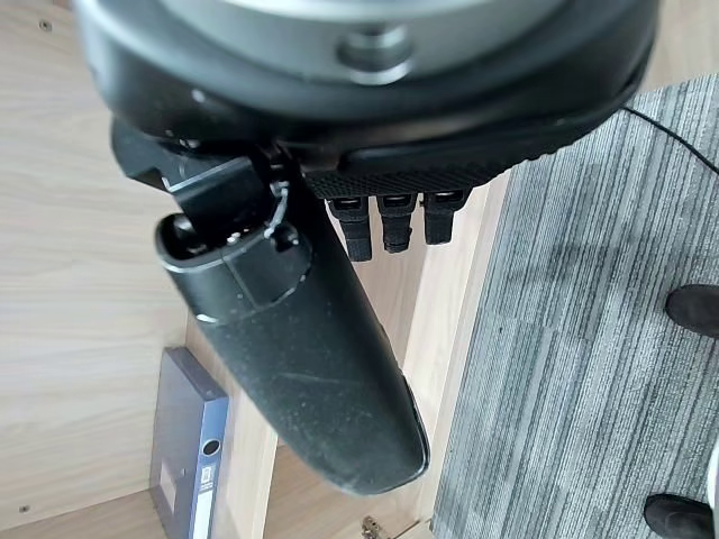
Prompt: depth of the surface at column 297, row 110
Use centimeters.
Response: ~5 centimeters

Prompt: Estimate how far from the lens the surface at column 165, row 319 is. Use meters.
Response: ~0.60 meters

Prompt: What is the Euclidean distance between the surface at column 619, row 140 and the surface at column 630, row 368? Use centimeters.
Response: ~37 centimeters

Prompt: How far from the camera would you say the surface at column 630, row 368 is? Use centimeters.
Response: ~55 centimeters

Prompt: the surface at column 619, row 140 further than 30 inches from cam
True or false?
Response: false

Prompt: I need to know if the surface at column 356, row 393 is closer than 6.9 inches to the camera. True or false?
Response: true

